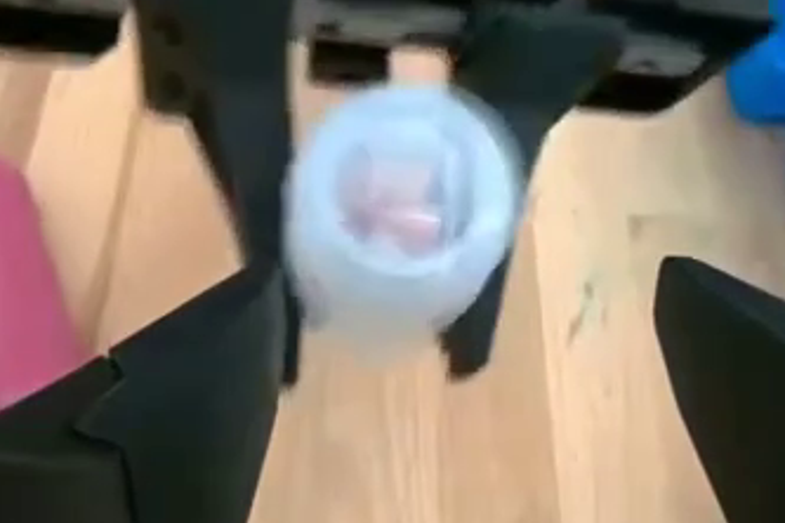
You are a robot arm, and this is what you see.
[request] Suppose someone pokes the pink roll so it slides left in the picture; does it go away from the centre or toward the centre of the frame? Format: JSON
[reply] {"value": "away from the centre"}
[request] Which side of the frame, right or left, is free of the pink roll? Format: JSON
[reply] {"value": "right"}
